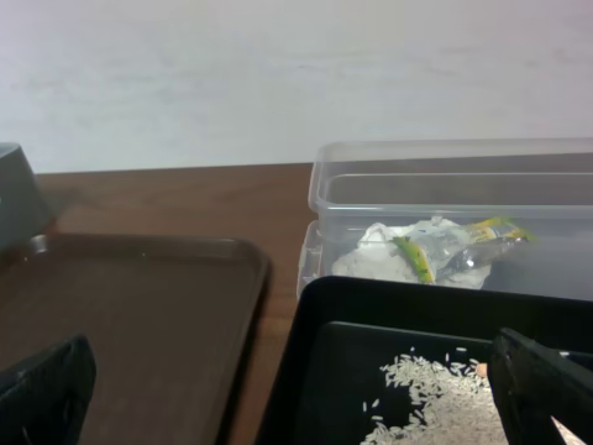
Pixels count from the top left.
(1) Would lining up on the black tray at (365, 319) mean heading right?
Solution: yes
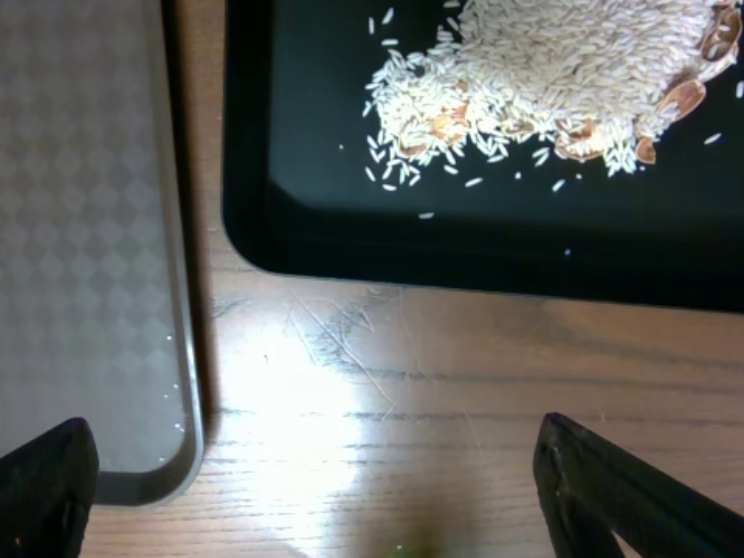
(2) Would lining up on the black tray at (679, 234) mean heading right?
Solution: yes
